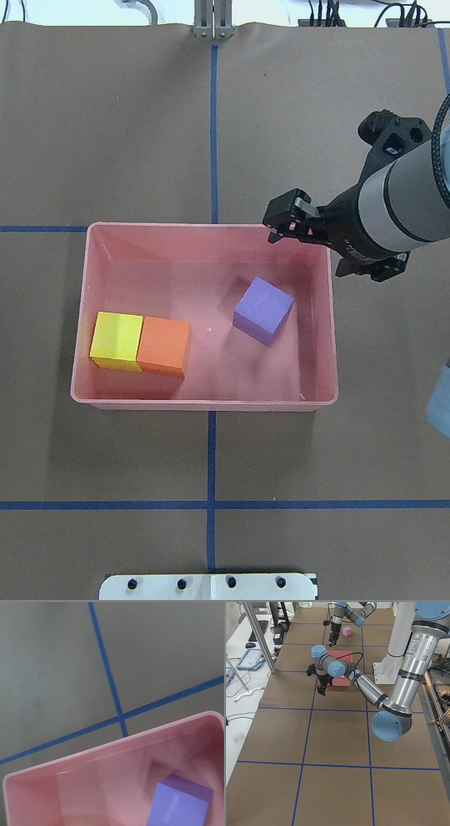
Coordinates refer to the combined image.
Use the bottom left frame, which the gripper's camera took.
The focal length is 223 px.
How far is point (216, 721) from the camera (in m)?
0.264
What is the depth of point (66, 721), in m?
0.432
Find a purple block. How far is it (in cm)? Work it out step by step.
Pixel: (178, 804)
Endpoints: (152, 798), (207, 813)
Size in the image = √((207 − 152)² + (813 − 798)²) = 57 px
Physical size ≈ 6.3 cm
Depth = focal length × physical size / size in the image = 223 × 6.3 / 57 = 24.6 cm
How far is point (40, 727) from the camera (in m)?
0.462
